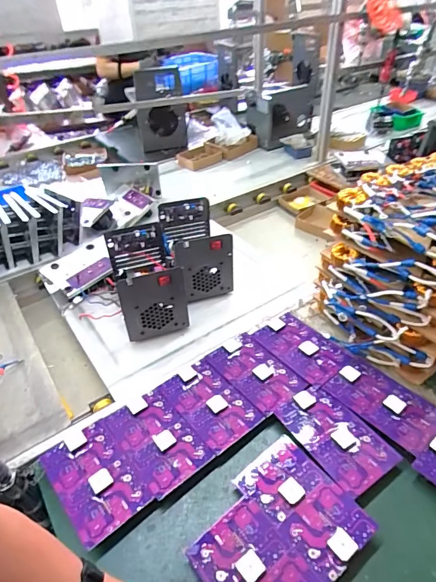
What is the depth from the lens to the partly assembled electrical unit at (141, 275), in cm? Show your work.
Edges: (133, 226), (162, 336)
True size across the line of sight ≈ 28.7 cm
Size in the image = √((162 − 133)² + (336 − 226)²) = 114 px
Focal length ≈ 390 px
Distance from the camera = focal length × true size / size in the image = 390 × 28.7 / 114 = 98.2 cm
